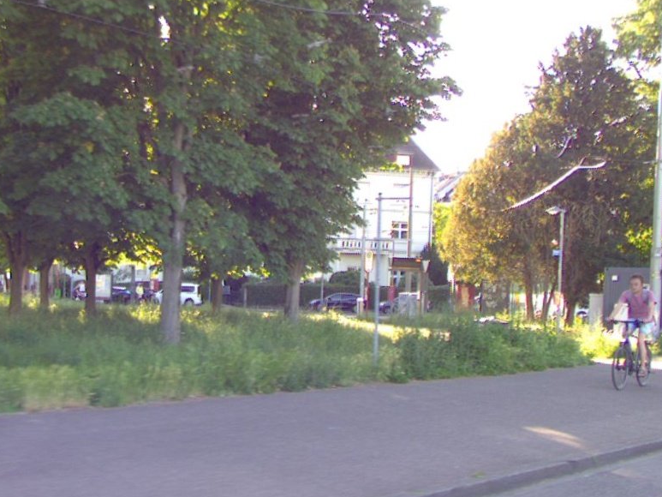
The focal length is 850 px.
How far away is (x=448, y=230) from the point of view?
39.6 meters

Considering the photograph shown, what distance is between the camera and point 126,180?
18.7 m

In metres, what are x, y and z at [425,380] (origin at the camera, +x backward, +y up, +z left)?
(-13.99, -2.03, -1.43)

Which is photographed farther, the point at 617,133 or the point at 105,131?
the point at 617,133

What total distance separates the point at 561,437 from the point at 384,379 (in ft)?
14.4

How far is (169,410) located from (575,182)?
28972mm

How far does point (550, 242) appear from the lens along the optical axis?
121 feet

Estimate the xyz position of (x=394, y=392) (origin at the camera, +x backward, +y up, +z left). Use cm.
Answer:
(-1226, -195, -84)

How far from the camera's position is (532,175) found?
3681cm

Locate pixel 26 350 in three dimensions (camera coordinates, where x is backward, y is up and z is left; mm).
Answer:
(-14682, -1761, 5492)

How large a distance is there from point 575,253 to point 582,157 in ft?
11.8

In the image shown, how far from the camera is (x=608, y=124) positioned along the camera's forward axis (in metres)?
35.3

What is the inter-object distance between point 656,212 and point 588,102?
470 centimetres

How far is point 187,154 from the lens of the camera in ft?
61.4

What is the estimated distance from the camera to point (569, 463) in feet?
28.0

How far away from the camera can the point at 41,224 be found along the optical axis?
22.4 meters

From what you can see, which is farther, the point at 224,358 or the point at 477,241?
the point at 477,241

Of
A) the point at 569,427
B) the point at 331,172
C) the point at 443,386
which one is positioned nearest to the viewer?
the point at 569,427

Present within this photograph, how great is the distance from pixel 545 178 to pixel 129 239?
1610cm

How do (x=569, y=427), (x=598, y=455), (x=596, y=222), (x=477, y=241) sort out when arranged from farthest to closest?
1. (x=477, y=241)
2. (x=596, y=222)
3. (x=569, y=427)
4. (x=598, y=455)

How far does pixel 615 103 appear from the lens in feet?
118

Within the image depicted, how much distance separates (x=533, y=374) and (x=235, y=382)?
22.6 feet

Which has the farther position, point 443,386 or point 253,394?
point 443,386
